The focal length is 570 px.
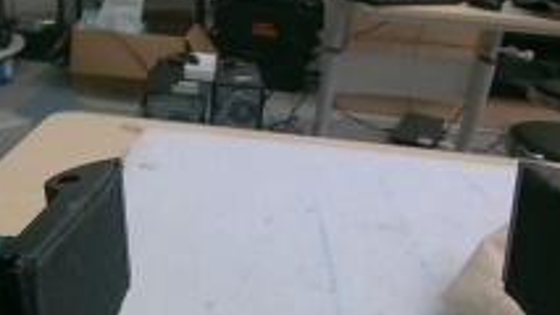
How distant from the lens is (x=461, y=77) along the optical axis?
2086 mm

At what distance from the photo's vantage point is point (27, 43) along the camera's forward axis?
283.8cm

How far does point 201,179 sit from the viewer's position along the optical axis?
1.254 feet

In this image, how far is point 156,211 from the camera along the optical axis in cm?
33.4

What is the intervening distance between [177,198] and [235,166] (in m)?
0.067

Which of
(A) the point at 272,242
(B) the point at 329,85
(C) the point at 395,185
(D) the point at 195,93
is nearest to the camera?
(A) the point at 272,242

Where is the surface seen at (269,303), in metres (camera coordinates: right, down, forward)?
(-0.005, 0.069, 0.266)

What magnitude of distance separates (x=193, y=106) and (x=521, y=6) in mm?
1078

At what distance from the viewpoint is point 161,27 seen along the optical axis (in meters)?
2.622

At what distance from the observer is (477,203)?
1.325ft

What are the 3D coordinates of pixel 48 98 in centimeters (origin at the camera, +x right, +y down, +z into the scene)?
(-97.9, -24.9, 238.6)

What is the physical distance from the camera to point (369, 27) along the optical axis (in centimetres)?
257.8

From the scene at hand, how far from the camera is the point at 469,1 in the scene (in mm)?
1691

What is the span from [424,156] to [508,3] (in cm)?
156.3

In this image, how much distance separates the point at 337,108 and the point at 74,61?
1.226 m

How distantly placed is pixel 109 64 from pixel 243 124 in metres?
0.982

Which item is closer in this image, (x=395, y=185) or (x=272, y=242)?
(x=272, y=242)

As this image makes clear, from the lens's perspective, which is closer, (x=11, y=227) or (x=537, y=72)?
(x=11, y=227)

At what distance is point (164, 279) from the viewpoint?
274 millimetres

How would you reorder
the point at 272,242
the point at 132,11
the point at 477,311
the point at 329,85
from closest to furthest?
the point at 477,311 → the point at 272,242 → the point at 329,85 → the point at 132,11

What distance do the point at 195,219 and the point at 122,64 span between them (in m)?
2.271

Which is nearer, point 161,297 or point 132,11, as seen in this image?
point 161,297

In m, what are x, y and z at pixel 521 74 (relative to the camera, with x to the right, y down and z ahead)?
(1.125, -0.385, 2.698)
